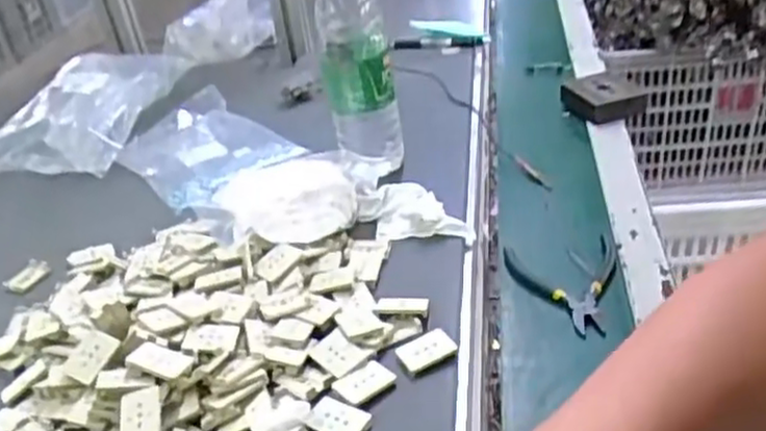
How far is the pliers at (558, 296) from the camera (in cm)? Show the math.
Edge pixels: (503, 263), (617, 263)
Actual span across the view ~ 9.3 cm
Span in the image = 617 - 503 = 114 px
Focal length ~ 750 px
Depth = focal length * actual span / span in the image = 750 * 9.3 / 114 = 61.2 cm
